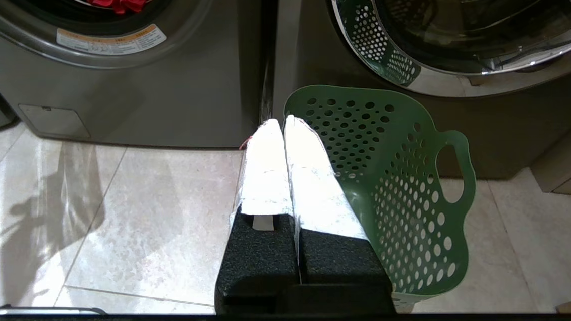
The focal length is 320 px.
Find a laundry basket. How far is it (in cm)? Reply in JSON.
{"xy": [373, 126], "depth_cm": 68.5}
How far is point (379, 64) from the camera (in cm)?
60.1
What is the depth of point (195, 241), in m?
0.764
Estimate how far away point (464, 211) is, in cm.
46.9
